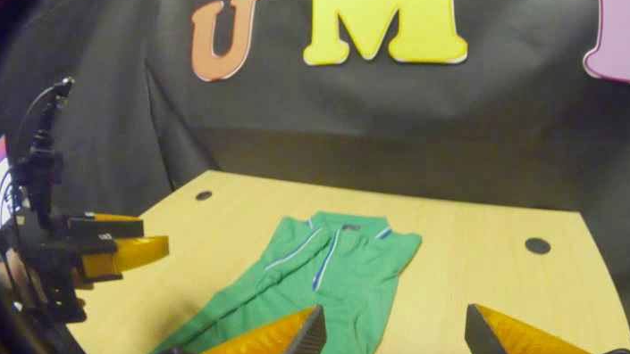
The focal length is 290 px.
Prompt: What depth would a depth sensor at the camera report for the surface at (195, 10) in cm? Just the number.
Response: 69.6

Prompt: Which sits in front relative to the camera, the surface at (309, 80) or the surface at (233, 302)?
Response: surface at (233, 302)

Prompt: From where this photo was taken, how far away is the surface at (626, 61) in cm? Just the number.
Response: 21.8

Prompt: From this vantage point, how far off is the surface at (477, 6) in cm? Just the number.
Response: 35.1

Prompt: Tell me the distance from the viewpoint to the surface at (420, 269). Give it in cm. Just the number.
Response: 42.3

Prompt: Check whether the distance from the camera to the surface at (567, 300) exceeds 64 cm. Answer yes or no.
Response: no

